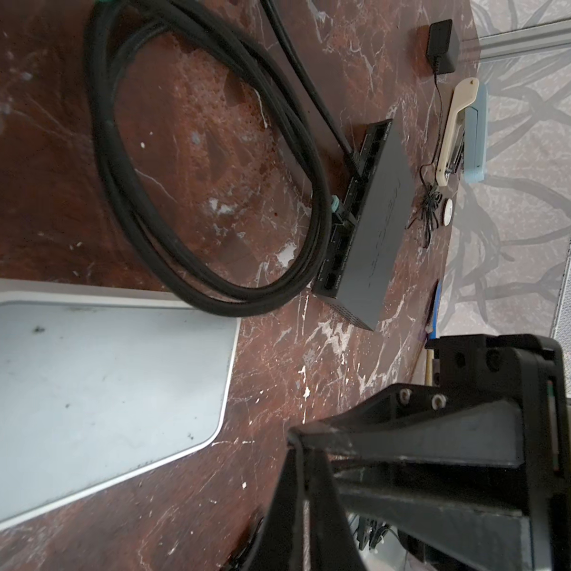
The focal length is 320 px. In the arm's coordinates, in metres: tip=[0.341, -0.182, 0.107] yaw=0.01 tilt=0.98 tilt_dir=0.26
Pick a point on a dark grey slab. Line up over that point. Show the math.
Dark grey slab: at (376, 212)
Spot straight below the gripper: (156, 387)
Error right in the picture ≈ 0.209 m
Error up in the picture ≈ 0.060 m
Picture right, in the arm's axes = (cos(yaw), sin(yaw)) = (cos(0.01), sin(0.01)) = (1.000, 0.010)
Picture up, in the arm's axes = (-sin(yaw), cos(yaw)) = (-0.010, 1.000)
Move = error right × picture right + error up × picture up = 0.209 × (1.000, 0.010) + 0.060 × (-0.010, 1.000) = (0.208, 0.062) m
Goal = tip + move = (0.341, -0.182) + (0.208, 0.062) = (0.549, -0.120) m
Distance to move = √(0.208² + 0.062²) = 0.217 m
Lined up already (within 0.02 m)? 0.217 ≥ 0.02, so no
